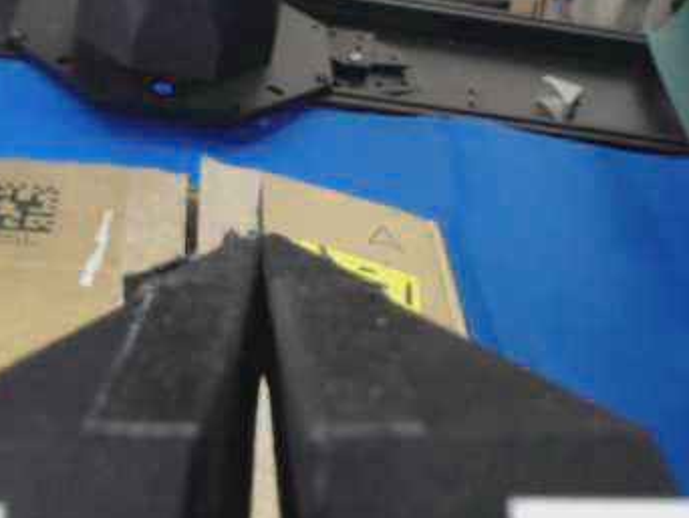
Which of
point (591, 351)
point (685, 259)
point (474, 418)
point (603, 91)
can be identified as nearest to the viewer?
point (474, 418)

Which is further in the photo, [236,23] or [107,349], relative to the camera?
[236,23]

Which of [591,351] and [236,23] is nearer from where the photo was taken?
[591,351]

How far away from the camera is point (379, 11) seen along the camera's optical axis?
3.136ft

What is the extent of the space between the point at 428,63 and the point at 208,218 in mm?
467

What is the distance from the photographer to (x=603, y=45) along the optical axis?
3.189ft

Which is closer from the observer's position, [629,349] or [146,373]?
[146,373]

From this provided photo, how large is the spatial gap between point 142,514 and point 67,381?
29 millimetres

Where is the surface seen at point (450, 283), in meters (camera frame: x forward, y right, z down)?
(0.499, 0.040, 0.009)

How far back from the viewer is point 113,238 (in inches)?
18.55

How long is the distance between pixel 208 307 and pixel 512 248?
60.8 centimetres

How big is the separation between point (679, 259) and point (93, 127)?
341 mm

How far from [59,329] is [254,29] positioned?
393mm

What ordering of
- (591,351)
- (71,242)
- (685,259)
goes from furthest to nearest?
(685,259)
(591,351)
(71,242)

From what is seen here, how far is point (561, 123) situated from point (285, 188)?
0.394 metres

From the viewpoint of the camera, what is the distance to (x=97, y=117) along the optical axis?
0.758 meters

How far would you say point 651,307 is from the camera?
70.0 cm

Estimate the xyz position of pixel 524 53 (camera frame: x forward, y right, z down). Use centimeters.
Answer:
(95.9, 13.1, -15.0)

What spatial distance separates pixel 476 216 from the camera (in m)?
0.744

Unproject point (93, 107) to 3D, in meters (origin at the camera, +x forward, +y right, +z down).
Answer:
(0.766, -0.148, -0.089)

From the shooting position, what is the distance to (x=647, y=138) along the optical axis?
867mm

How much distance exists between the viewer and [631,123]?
2.926 ft

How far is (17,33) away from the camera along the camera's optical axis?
800 millimetres
